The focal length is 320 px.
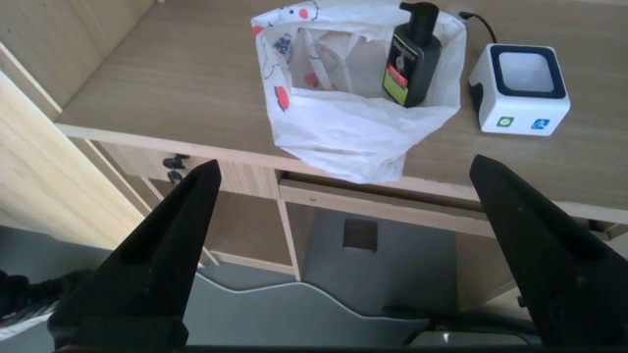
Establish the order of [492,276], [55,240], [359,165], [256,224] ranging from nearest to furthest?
[359,165] → [492,276] → [256,224] → [55,240]

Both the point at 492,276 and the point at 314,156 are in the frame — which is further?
the point at 492,276

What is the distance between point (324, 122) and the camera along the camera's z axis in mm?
347

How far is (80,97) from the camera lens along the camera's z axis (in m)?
0.482

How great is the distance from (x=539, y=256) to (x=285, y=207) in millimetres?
524

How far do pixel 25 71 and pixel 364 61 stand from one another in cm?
46.9

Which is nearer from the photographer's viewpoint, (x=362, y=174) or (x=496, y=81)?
(x=362, y=174)

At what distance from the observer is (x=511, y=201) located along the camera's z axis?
0.103 m

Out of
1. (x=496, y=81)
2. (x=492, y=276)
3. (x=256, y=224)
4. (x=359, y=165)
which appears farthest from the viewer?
(x=256, y=224)

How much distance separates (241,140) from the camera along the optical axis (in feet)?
1.425

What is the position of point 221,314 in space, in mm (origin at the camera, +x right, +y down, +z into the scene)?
(-283, 402, 986)

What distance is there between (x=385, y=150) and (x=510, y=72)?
0.213 meters

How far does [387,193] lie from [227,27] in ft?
1.337

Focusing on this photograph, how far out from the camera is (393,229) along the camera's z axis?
113.9 centimetres

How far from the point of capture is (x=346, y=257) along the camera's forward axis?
1.081 meters

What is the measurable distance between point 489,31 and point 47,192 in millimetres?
978

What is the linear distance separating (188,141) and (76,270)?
96.5 centimetres

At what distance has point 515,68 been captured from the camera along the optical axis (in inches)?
16.64

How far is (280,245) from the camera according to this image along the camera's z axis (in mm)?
980

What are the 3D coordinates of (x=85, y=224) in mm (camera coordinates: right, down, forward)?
(-625, 112, 879)

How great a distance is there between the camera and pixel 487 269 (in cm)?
82.9

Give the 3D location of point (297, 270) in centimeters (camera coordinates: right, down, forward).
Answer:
(-4.6, 25.1, 93.0)

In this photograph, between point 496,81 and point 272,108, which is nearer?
point 272,108
